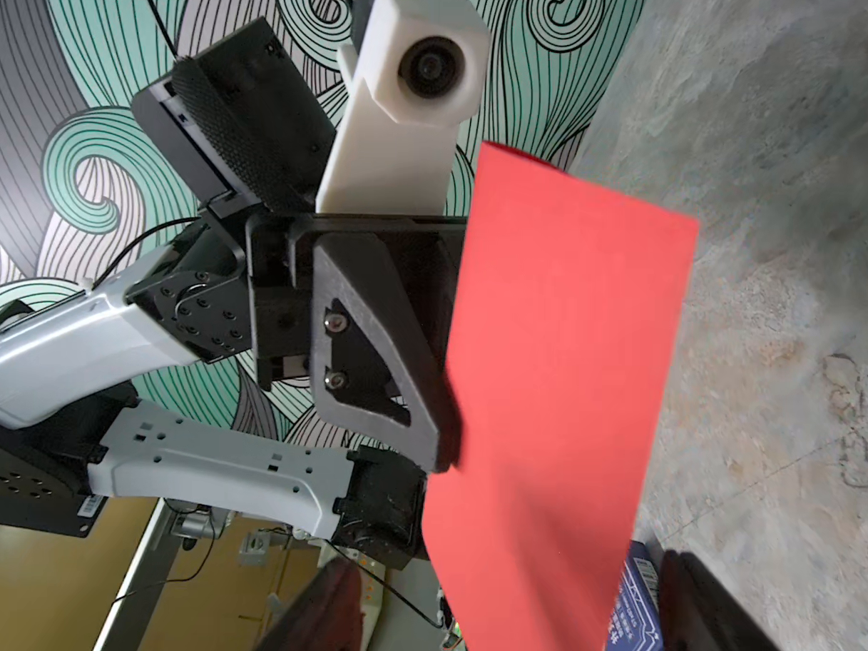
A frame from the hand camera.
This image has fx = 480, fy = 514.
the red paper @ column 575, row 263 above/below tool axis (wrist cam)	Up by 5.6 cm.
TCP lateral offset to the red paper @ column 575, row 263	Right by 1.3 cm.
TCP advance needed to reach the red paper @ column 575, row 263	1.9 cm.
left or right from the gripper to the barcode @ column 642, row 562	Right.
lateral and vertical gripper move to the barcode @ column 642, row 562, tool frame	Right by 7.9 cm, then down by 15.5 cm.
